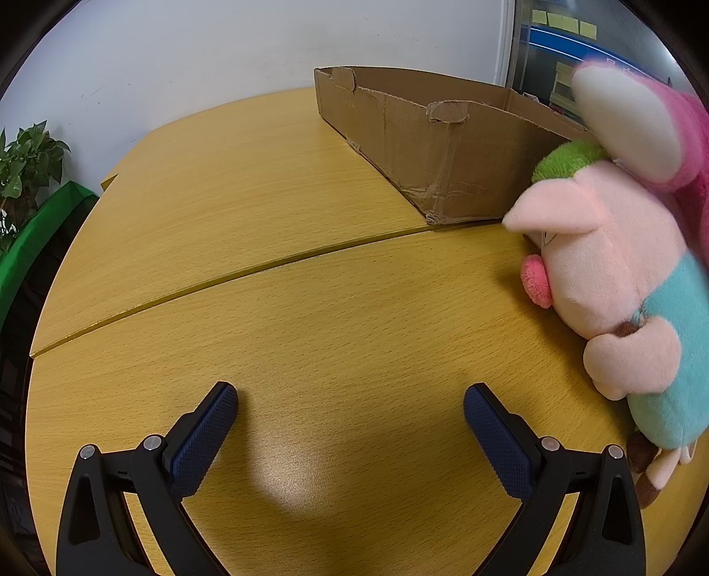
* **wooden table position in the image:** (288, 318)
* **lens-to-point at (190, 113) distance:** 0.520 m.
